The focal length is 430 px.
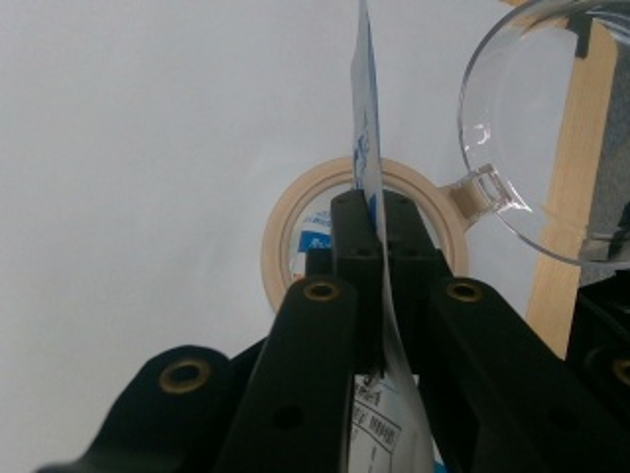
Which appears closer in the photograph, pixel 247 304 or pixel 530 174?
pixel 247 304

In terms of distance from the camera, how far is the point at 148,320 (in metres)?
0.237

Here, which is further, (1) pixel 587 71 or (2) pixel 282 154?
(1) pixel 587 71

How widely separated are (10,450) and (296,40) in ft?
0.908

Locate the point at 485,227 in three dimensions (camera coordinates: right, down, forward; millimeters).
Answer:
(110, -6, 268)

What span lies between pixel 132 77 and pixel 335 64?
124 millimetres

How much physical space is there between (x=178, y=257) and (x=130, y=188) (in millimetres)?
48

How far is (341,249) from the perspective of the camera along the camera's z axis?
8.9 cm

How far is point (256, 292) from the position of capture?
0.806 ft

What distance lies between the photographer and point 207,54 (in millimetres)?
268

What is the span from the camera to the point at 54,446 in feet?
0.728

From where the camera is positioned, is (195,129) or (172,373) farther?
(195,129)

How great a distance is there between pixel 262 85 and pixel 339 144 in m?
0.060

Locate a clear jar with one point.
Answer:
[282,231]

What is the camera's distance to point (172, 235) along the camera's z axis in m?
0.247

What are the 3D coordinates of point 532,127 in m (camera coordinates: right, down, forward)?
(0.151, -0.076, 0.286)

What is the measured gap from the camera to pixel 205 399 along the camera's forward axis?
57mm

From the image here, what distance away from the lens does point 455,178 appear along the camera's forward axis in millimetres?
274
